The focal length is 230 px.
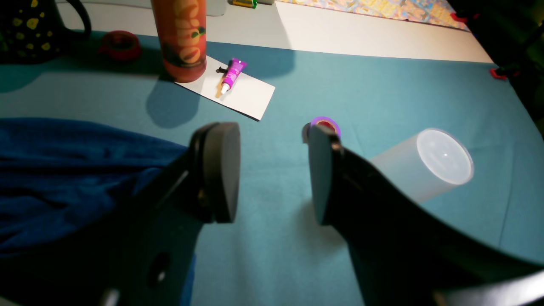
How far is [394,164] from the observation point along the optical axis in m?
0.239

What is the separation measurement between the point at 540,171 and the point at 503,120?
0.122 m

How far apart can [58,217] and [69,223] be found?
0.037 ft

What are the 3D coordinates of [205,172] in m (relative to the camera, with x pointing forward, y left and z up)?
(0.080, 0.023, -0.006)

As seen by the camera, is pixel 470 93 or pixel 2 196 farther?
pixel 470 93

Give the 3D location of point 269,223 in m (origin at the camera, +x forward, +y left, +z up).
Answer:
(0.283, 0.004, -0.085)

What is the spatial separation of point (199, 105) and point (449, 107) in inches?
19.53

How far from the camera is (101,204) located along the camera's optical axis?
0.234 meters

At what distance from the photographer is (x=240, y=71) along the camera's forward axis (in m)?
0.376

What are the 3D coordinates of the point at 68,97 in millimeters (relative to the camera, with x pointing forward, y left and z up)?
(284, 252, 69)

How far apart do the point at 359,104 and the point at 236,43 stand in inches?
9.65

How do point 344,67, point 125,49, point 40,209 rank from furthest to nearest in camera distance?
point 344,67 → point 125,49 → point 40,209

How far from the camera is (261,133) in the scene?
0.338 m

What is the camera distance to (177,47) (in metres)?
0.289

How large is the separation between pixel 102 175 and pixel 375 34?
592 millimetres

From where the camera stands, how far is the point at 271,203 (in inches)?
11.63

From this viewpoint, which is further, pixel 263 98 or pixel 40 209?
pixel 263 98

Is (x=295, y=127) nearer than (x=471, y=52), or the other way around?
(x=295, y=127)

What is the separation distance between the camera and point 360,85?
44.5 centimetres

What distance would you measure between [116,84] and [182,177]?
0.312m

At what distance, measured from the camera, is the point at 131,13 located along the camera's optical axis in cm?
37.6

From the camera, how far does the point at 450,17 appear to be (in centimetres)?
68.9

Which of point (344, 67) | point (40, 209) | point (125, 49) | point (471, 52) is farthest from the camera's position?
point (471, 52)
